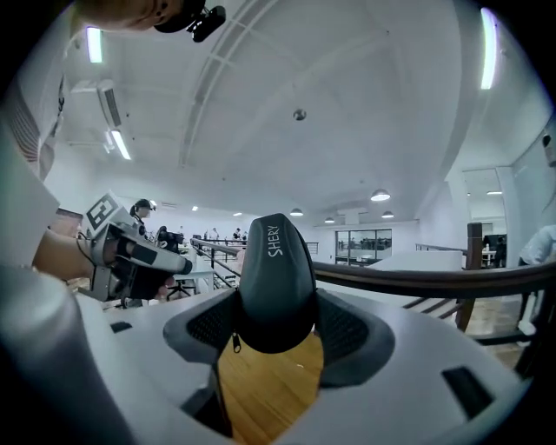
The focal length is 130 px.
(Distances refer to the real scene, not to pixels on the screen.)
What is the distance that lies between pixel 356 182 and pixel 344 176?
1.784 ft

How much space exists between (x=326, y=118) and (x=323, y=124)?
0.16 m

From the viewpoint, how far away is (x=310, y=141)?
2745 mm

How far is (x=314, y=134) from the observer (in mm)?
2549

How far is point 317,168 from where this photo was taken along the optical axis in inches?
144.70

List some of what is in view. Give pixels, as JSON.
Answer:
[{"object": "case", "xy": [276, 279]}]

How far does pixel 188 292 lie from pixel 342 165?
4.79m

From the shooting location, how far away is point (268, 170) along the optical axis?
3901mm

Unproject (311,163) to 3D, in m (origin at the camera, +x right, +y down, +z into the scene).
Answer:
(0.975, -1.753, 3.509)

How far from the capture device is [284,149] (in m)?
3.04

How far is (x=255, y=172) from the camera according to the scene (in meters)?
3.98

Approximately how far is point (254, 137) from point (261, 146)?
12.44 inches

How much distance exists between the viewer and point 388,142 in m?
2.21

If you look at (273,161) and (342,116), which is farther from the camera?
(273,161)

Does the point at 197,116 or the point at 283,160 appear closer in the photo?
the point at 197,116

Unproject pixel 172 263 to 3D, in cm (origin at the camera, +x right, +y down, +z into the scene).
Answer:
(-13.8, 5.2, 14.2)

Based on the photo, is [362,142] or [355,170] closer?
[362,142]

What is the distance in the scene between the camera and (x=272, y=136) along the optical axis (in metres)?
2.68
